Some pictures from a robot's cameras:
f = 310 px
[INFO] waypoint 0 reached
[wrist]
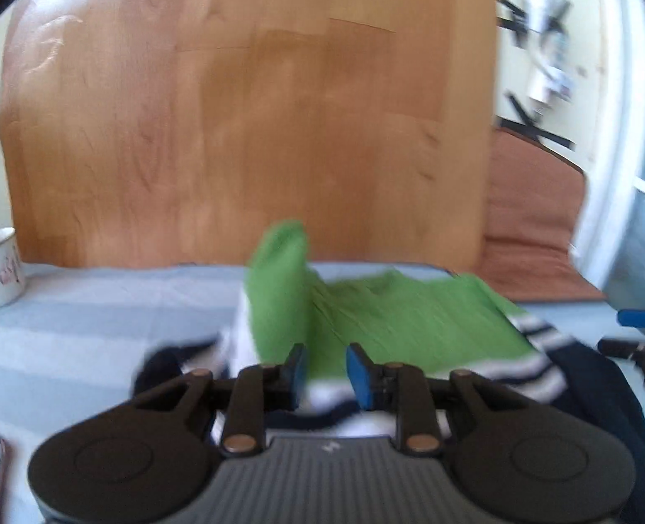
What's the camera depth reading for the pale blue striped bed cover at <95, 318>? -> about 233 mm
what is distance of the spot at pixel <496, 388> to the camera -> about 76 mm
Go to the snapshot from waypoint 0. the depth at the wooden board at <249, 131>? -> about 357 mm
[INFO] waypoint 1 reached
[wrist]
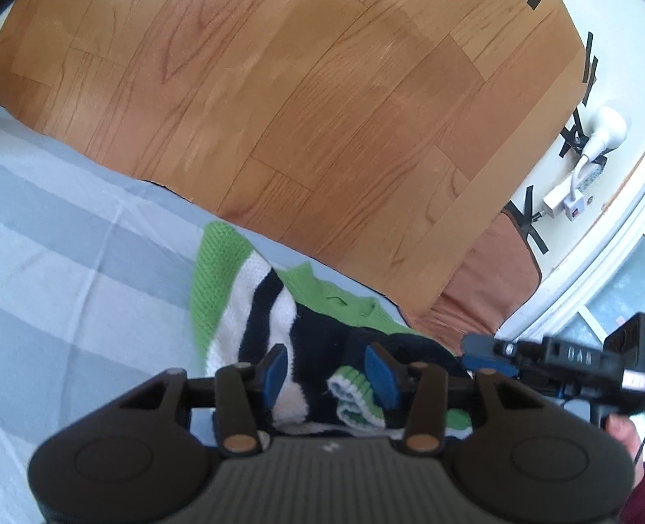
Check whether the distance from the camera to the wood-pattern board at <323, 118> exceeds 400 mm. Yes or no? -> no
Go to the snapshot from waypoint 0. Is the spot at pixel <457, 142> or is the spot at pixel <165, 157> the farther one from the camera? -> the spot at pixel <457, 142>
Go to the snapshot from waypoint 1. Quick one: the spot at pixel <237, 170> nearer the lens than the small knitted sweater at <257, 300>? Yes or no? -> no
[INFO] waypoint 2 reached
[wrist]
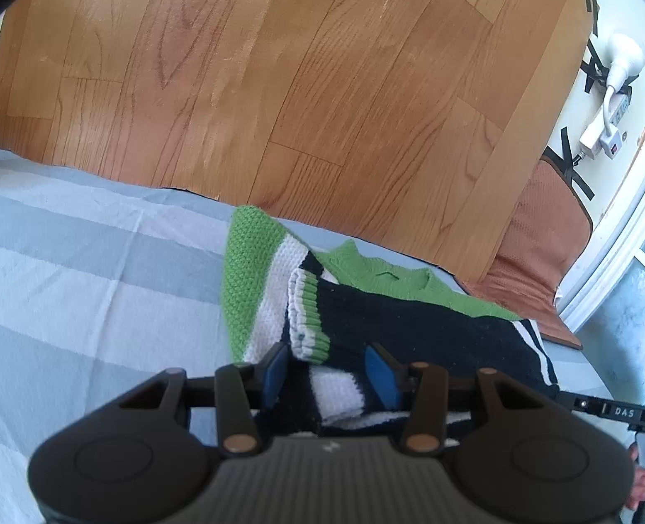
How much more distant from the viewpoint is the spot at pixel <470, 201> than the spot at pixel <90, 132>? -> about 151 mm
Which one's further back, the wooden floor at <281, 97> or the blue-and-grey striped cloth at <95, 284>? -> the wooden floor
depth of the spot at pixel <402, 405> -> about 92 mm
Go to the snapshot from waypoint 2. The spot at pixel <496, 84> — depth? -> about 307 mm
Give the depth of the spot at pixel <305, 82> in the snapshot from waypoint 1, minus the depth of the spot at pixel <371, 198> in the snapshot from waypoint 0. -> -130 mm
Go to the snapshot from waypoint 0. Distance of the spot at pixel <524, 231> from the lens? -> about 480 mm
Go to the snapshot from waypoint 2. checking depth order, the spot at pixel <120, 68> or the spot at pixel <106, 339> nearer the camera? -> the spot at pixel <106, 339>
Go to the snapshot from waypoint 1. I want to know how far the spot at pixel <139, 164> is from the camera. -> about 291 mm
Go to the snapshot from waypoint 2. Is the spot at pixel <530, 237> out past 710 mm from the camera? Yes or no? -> no
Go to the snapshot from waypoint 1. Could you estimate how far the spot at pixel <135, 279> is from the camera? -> about 194 mm
